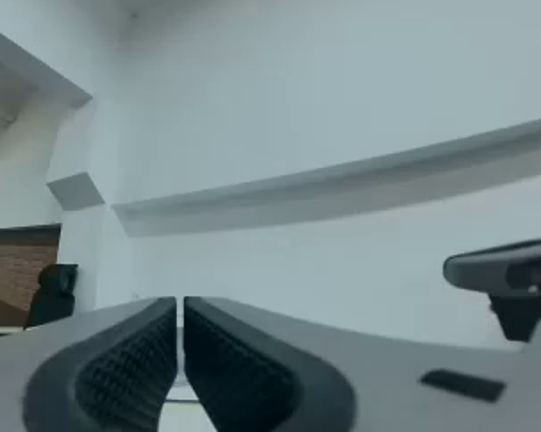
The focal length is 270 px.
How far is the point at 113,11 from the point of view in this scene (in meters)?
1.360

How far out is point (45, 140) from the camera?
5.579ft

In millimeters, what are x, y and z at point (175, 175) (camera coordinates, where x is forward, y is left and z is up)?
(1146, 416, 174)

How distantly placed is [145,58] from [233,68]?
723 mm

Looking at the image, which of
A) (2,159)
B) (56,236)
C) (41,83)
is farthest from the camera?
(2,159)

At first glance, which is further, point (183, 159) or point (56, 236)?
point (56, 236)

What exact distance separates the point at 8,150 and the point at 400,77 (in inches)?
136.50

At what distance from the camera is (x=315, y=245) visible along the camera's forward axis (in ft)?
3.584

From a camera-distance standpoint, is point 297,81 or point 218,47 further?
point 218,47

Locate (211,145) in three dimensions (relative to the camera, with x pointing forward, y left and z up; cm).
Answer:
(112.5, 24.5, 30.4)

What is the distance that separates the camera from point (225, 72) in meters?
1.183

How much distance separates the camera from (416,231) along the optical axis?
100.1 centimetres

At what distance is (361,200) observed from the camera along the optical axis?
107.4 centimetres

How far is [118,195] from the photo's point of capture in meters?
1.230

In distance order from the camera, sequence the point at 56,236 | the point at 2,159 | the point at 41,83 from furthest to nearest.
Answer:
the point at 2,159 → the point at 56,236 → the point at 41,83

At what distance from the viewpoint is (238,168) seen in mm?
1065

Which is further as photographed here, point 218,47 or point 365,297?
point 218,47

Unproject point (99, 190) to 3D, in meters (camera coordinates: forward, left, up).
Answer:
(1.162, 0.847, 0.106)

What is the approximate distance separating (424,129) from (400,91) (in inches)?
6.43

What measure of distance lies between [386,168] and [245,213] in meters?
0.592

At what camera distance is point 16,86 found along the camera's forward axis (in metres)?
1.879

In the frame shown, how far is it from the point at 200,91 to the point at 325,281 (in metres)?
1.011

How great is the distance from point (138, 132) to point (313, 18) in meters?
1.071
